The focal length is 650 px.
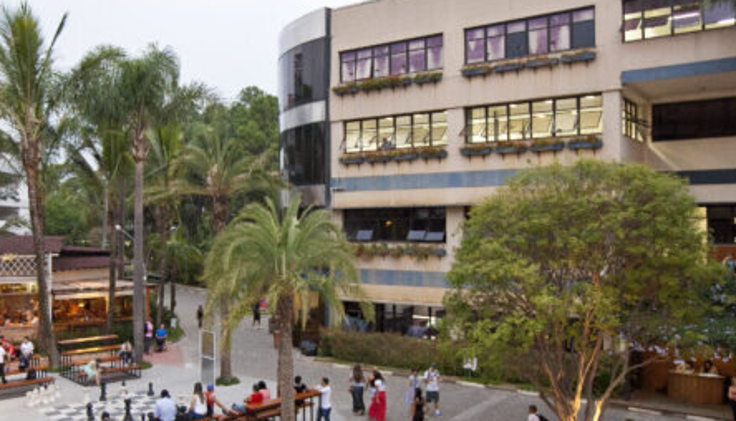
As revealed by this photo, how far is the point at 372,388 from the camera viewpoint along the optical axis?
66.8ft

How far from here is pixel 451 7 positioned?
2998 centimetres

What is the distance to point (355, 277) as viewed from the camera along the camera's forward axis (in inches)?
597

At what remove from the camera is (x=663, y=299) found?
1613cm

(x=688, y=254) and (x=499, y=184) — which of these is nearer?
(x=688, y=254)

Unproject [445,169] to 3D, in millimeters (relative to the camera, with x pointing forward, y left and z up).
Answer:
(29386, -3287, 1740)

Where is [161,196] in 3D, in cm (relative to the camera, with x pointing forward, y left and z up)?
(2934, 961, 66)

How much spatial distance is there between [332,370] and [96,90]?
48.1ft

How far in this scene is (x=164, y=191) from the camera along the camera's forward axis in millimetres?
29613

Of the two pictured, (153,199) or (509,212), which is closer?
(509,212)

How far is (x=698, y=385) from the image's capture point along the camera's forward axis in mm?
22127

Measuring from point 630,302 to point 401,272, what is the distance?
556 inches

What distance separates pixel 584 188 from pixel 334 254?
6.24 metres

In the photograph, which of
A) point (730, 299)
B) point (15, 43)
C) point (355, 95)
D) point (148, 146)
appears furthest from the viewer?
point (355, 95)

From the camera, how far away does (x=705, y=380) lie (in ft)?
72.4

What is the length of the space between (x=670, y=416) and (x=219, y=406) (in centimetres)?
1372

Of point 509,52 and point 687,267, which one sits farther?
point 509,52

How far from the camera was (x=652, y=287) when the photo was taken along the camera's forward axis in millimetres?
16373

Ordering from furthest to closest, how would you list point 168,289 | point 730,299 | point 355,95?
point 168,289, point 355,95, point 730,299

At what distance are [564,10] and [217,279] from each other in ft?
63.9

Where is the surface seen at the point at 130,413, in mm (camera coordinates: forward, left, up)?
(17600, 6815, -5809)

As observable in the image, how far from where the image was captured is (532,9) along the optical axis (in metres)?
28.3

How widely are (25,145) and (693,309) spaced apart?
22.5 m
